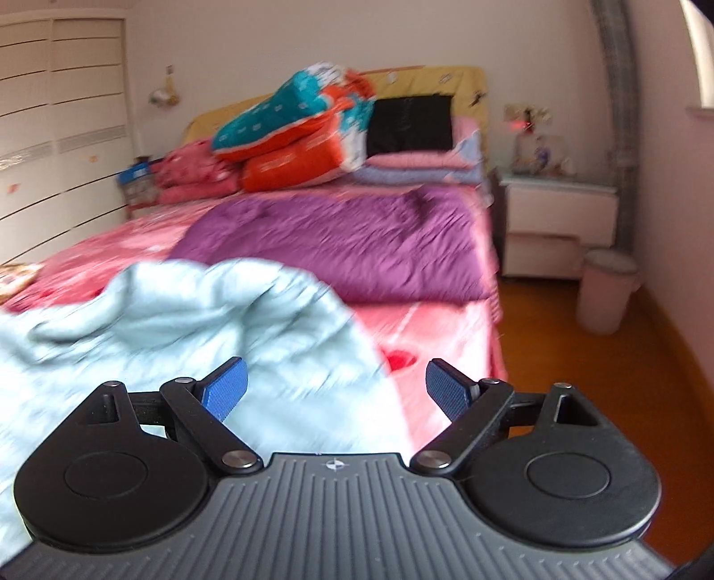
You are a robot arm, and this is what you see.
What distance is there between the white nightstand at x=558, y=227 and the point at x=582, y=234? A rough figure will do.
I get 12 centimetres.

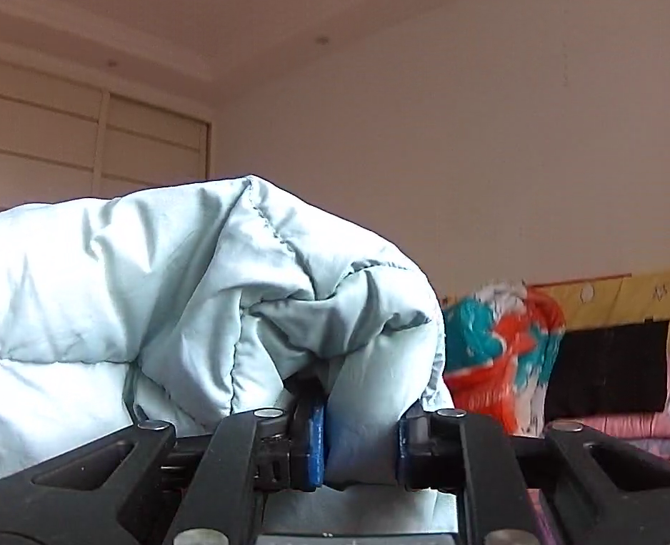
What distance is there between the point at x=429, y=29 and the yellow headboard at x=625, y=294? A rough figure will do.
I get 156 centimetres.

